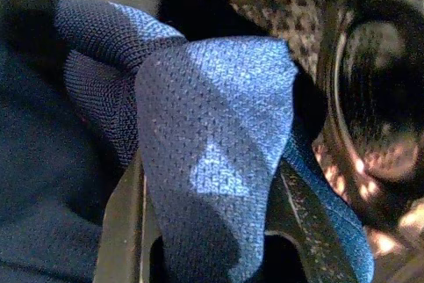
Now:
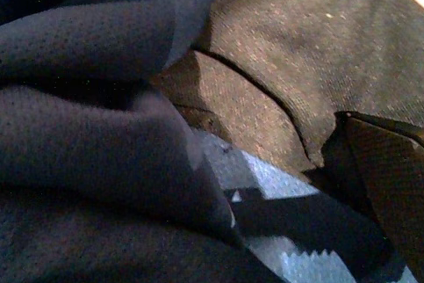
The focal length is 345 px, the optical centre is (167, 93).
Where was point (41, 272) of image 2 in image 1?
out of view
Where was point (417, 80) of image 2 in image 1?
out of view
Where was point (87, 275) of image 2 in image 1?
out of view
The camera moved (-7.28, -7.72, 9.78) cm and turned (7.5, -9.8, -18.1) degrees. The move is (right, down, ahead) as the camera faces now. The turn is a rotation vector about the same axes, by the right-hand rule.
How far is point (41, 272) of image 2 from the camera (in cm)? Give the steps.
In image 1: out of view, so can't triangulate
Depth by eye ≈ 6.2 cm
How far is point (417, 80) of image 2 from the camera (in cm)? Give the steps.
In image 1: out of view, so can't triangulate
Depth by eye ≈ 11.4 cm
